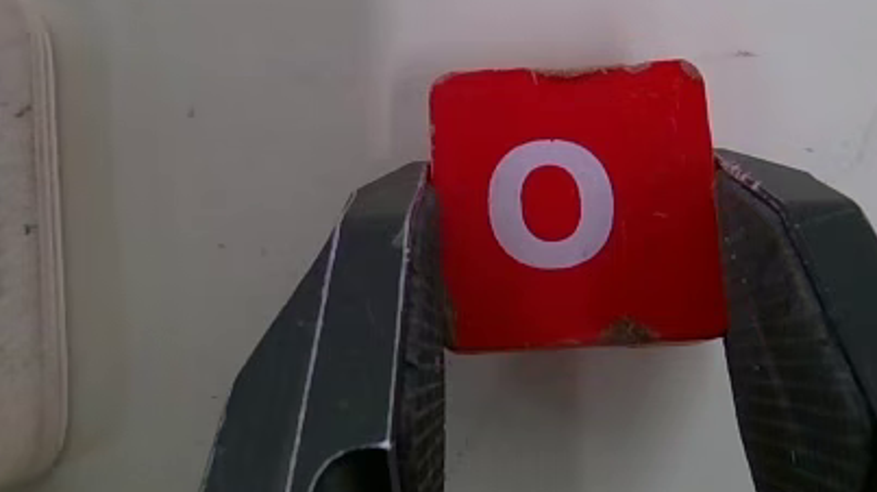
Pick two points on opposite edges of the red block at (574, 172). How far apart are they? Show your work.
Real size ≈ 3.1 cm
Edges: (569, 74), (583, 344)
Size in the image = √((583 − 569)² + (344 − 74)²) = 270 px
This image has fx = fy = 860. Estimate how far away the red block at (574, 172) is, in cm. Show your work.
Distance from the camera = focal length × real size ÷ size in the image = 860 × 3.1 ÷ 270 = 9.9 cm
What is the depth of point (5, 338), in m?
0.09
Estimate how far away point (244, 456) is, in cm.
6.0
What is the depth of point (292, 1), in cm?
10.6
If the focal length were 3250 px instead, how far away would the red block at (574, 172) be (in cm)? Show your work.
Distance from the camera = focal length × real size ÷ size in the image = 3250 × 3.1 ÷ 270 = 37.3 cm
